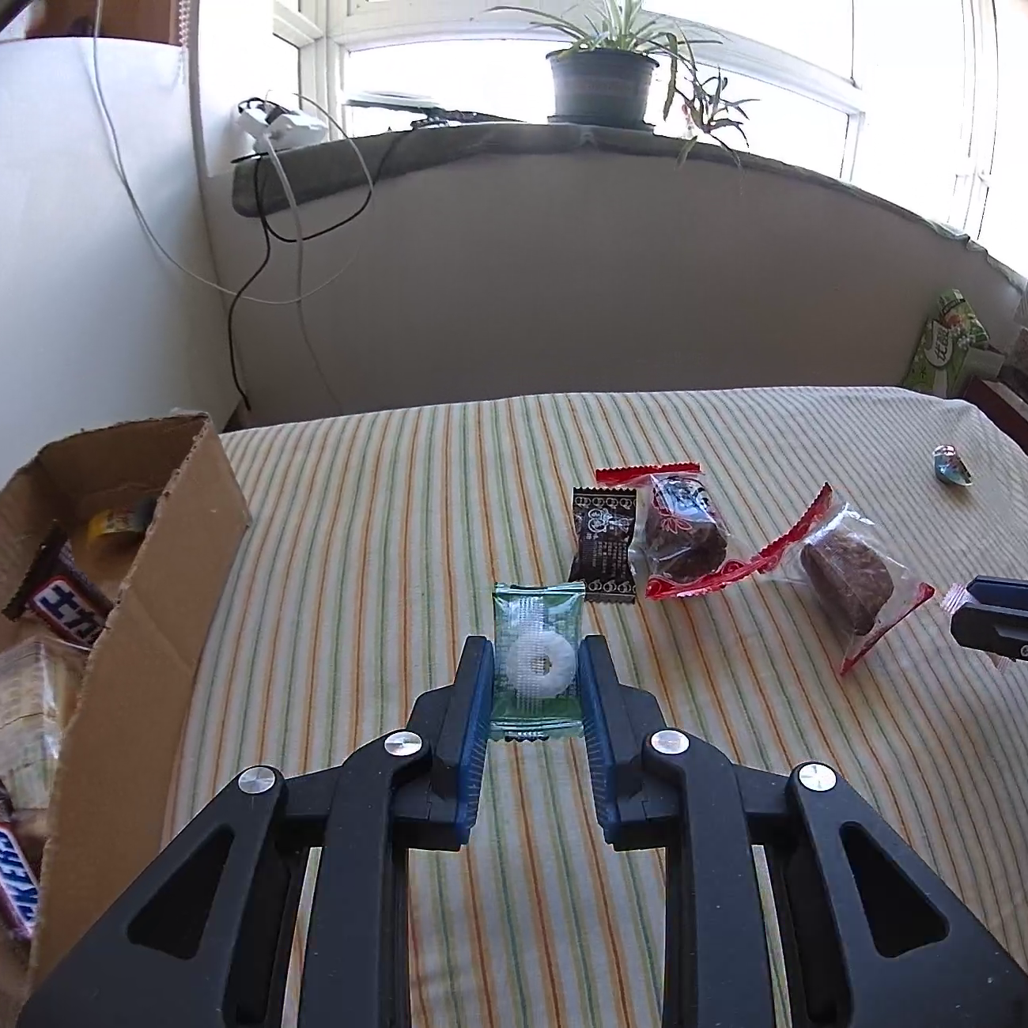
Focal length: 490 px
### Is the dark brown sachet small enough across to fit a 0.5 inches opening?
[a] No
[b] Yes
[a] No

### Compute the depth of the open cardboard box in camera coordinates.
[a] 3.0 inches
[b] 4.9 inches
[b] 4.9 inches

